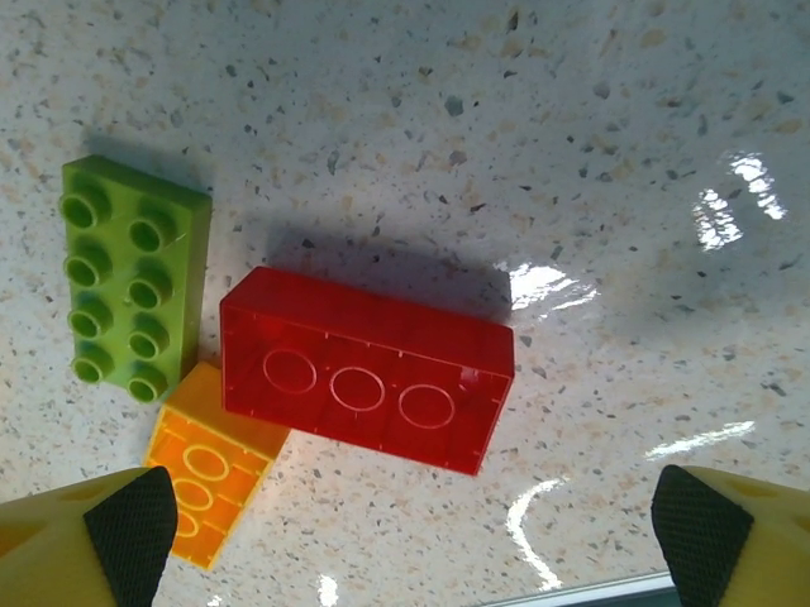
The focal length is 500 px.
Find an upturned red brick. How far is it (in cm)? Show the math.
Location: (368, 367)
Edge pixels: (220, 330), (503, 404)
Apparent size = sqrt((503 - 220)**2 + (404 - 330)**2) = 293 px
Actual size ~ 6.3 cm
Distance from the camera = focal length * actual size / apparent size = 500 * 6.3 / 293 = 10.8 cm
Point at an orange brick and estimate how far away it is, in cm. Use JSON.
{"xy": [209, 474], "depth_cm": 13.5}
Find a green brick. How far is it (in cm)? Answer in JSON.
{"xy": [133, 280], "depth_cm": 11.6}
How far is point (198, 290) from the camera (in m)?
0.128
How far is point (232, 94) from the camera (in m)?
0.105
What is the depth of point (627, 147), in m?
0.097
